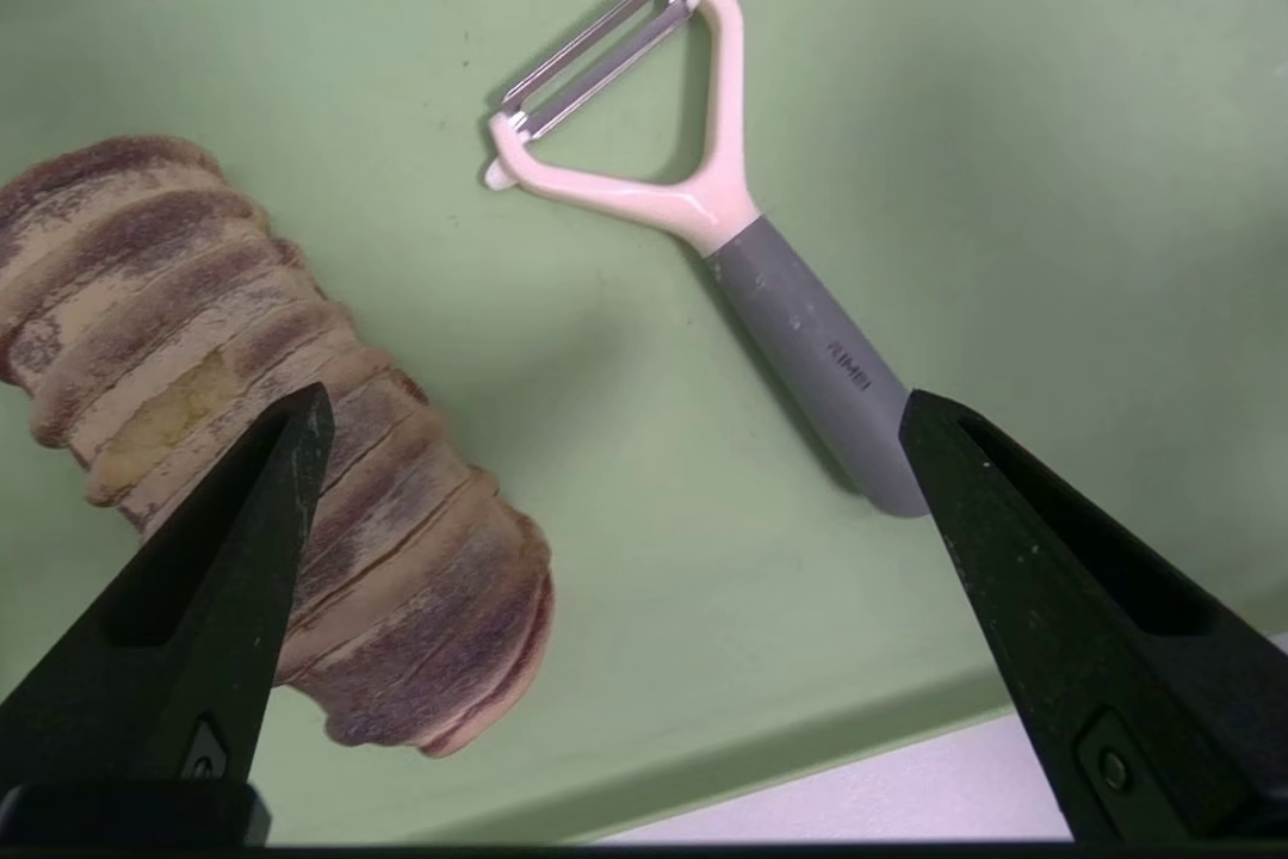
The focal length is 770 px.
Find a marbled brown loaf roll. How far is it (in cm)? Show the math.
Pixel: (161, 320)
Edges: (20, 175), (494, 720)
Apparent size = sqrt((494 - 20)^2 + (720 - 175)^2) = 722 px
Physical size: about 14.5 cm
Distance from the camera = focal length * physical size / apparent size = 770 * 14.5 / 722 = 15.5 cm
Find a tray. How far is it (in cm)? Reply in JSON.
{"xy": [1030, 162], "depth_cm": 20.2}
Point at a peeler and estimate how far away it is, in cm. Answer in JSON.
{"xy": [840, 379], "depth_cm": 18.1}
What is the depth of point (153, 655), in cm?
7.2
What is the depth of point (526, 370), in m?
0.20
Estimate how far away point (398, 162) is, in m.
0.19
